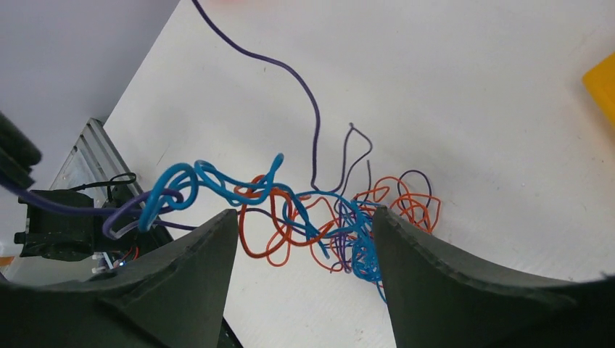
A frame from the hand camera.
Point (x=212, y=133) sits 45.1 centimetres from the camera.
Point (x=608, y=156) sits 23.2 centimetres from the camera.
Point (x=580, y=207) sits 23.4 centimetres from the camera.
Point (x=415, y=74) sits 32.0 centimetres from the camera.
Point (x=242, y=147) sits 41.6 centimetres from the camera.
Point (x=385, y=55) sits 34.1 centimetres from the camera.
